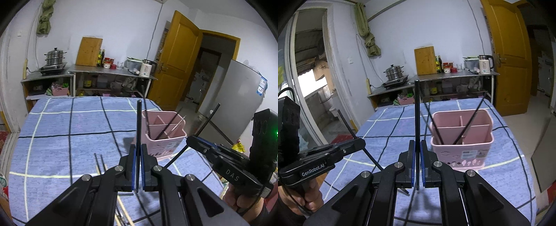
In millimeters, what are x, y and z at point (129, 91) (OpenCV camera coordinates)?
(-126, -447, 1647)

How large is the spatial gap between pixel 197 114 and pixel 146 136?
307.0 cm

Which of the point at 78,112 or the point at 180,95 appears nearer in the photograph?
the point at 78,112

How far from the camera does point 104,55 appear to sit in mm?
1334

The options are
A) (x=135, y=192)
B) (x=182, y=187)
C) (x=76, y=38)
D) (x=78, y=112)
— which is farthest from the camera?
(x=76, y=38)

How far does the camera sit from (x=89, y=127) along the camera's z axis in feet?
1.258

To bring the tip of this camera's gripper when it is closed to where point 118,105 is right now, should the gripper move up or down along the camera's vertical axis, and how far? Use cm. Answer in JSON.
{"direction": "up", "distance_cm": 11.2}

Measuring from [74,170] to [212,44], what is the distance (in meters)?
3.661

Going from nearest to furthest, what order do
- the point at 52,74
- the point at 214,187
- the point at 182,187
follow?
the point at 182,187, the point at 214,187, the point at 52,74

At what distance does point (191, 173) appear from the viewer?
32.3 centimetres

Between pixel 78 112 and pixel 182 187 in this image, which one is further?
pixel 78 112

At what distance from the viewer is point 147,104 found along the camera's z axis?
2.206 feet

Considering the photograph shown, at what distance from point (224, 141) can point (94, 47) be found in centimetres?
198.9

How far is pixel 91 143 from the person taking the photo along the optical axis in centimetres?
33.0

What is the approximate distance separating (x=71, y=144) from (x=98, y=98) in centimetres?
34.4

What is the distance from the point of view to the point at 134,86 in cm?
170.4

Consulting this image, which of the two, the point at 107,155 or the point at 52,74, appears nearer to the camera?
the point at 107,155

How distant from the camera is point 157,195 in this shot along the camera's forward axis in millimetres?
237

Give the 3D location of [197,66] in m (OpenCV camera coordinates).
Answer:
(2.007, -1.778, 2.827)

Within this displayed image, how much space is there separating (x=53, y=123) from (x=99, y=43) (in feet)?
4.488

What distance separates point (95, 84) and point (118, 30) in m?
0.913

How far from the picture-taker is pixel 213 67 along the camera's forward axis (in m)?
2.350

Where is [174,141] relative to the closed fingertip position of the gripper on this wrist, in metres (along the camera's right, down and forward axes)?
(0.112, 0.032, 0.178)

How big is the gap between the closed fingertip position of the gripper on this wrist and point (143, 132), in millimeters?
162

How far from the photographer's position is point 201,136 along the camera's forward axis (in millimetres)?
1122

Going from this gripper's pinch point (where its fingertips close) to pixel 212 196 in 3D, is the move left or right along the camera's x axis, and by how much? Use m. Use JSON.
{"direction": "right", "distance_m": 0.049}

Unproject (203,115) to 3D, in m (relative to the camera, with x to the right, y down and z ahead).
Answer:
(1.916, -0.107, 2.676)
